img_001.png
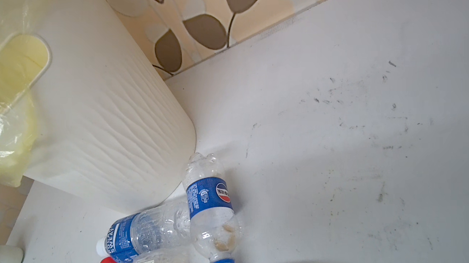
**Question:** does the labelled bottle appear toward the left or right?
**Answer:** left

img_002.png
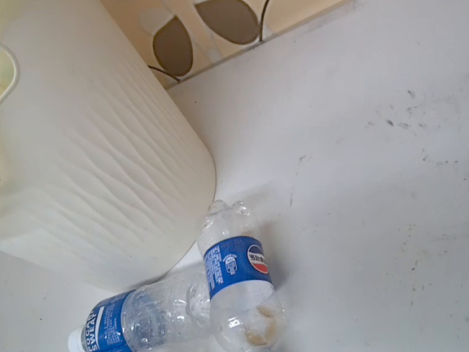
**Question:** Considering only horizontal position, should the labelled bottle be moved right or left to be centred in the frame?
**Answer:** right

